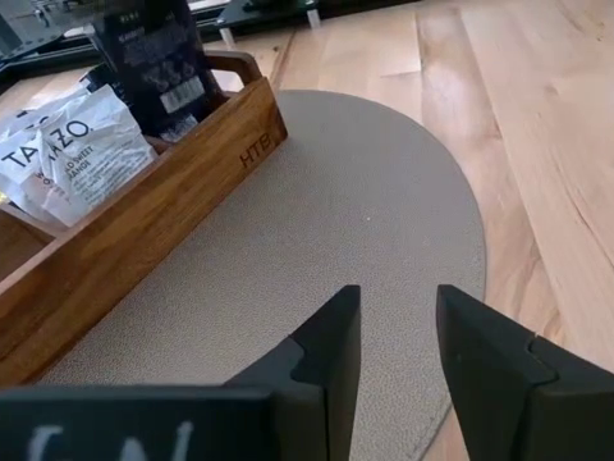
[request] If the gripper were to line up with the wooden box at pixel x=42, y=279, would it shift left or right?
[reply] left
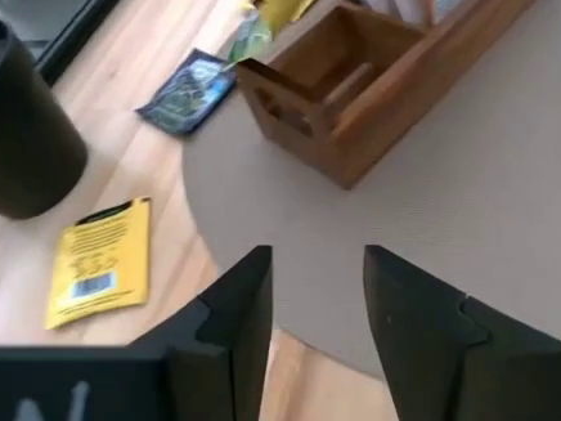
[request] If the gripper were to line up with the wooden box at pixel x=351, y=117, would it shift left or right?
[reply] right
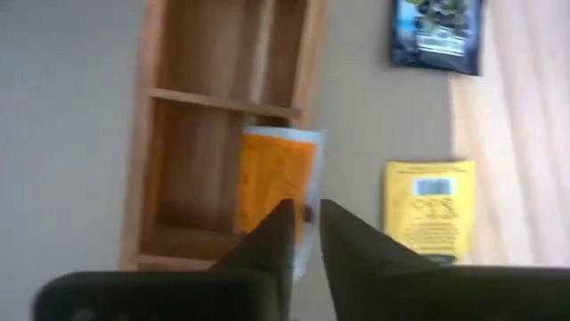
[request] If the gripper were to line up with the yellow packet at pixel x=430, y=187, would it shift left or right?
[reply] right
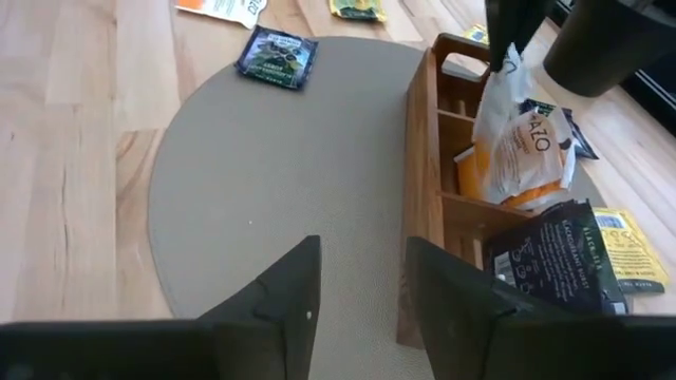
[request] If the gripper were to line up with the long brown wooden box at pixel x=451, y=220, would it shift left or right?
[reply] right
